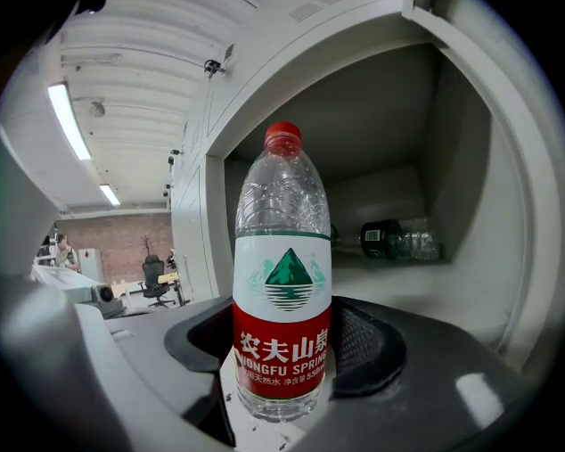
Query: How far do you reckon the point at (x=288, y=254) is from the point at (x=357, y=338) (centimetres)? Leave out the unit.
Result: 5.5
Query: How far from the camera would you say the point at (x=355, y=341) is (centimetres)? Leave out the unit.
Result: 5.0
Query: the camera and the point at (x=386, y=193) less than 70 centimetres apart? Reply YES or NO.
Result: YES
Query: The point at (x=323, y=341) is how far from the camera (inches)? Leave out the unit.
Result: 2.4
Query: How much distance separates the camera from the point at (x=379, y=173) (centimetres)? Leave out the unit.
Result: 32.7
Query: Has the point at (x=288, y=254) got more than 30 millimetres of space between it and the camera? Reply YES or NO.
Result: YES
